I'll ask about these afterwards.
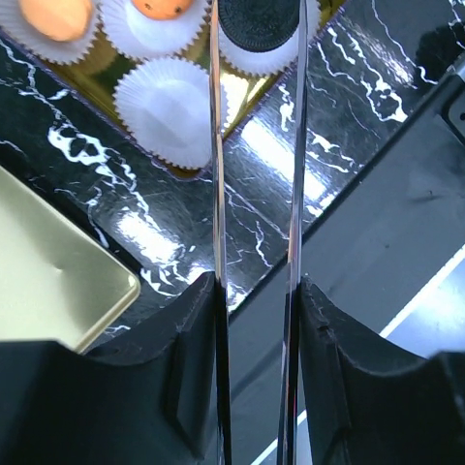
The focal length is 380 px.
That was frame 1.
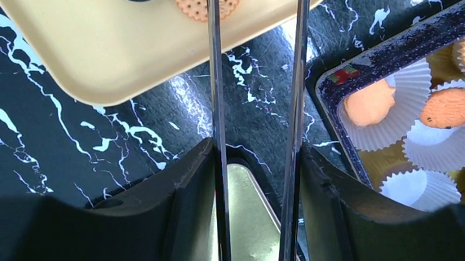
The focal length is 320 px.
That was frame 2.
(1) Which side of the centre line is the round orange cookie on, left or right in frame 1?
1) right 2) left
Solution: 2)
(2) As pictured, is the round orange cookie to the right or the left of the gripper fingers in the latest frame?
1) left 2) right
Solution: 2)
